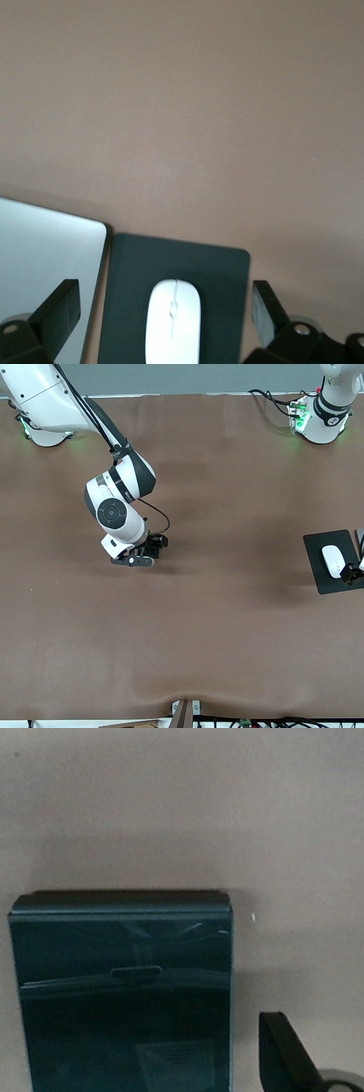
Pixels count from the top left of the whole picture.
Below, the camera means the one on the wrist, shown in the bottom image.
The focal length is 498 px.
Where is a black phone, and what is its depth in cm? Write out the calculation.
Location: (119, 1007)
Edge pixels: (21, 1007), (231, 1007)
Size in the image = 231 - 21 = 210 px
Physical size ~ 6.8 cm
Depth = focal length * physical size / size in the image = 498 * 6.8 / 210 = 16.1 cm
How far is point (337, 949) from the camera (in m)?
0.167
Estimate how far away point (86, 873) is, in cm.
16.6
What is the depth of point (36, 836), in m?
0.164
